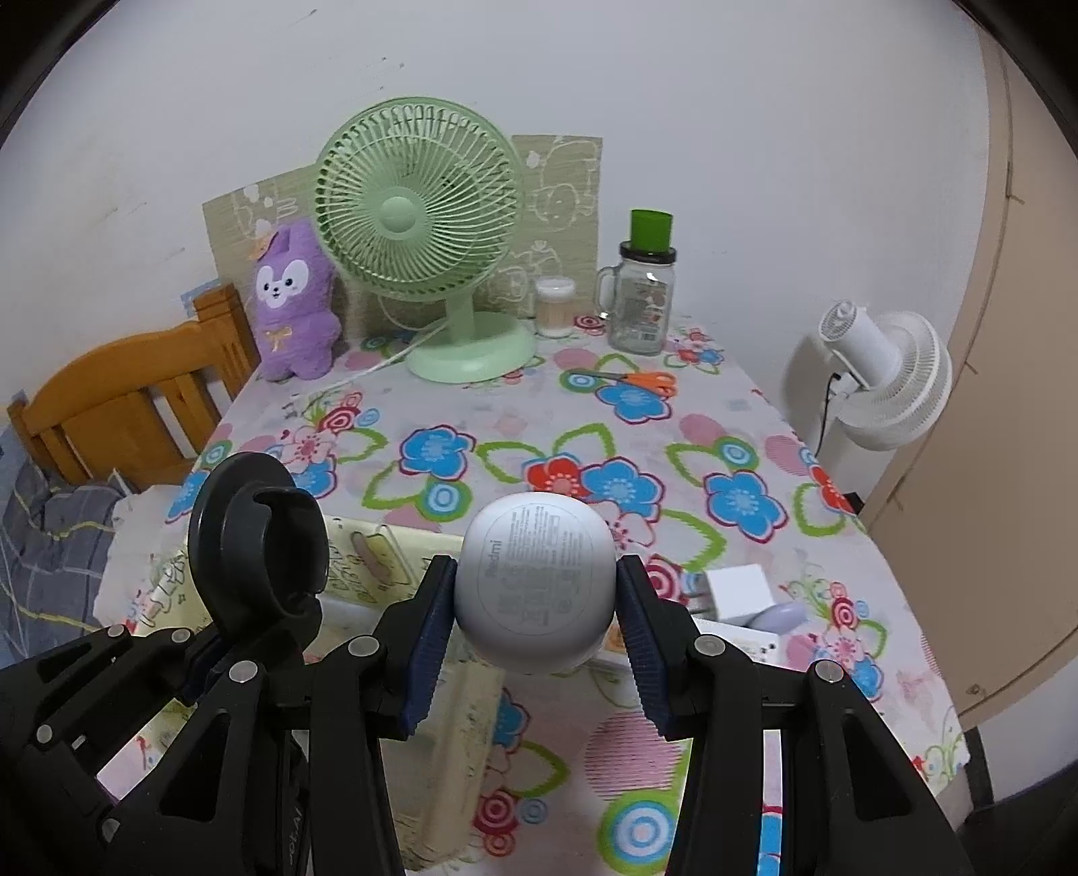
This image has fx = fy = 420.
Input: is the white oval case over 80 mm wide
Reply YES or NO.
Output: NO.
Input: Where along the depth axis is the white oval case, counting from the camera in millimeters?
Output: 104
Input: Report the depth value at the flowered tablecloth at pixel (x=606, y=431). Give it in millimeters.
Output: 404
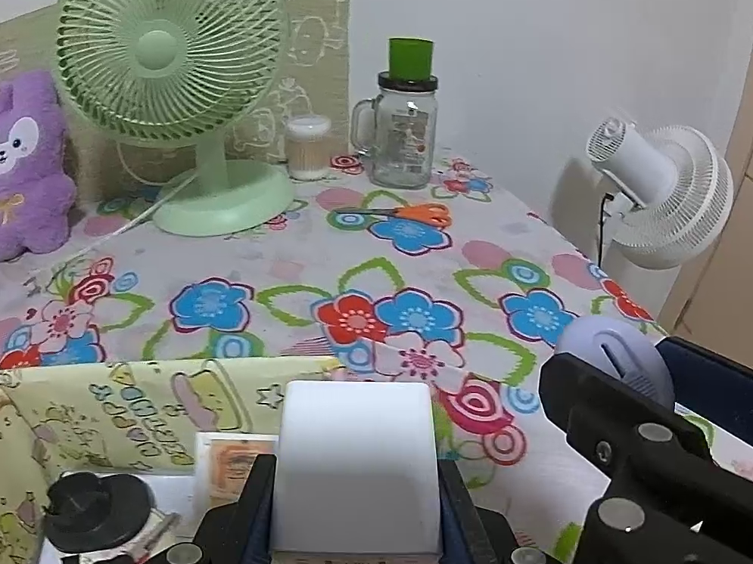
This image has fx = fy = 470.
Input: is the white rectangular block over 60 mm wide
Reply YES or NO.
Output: NO.
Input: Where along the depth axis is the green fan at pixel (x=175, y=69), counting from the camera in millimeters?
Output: 308
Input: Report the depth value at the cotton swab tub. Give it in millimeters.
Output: 541
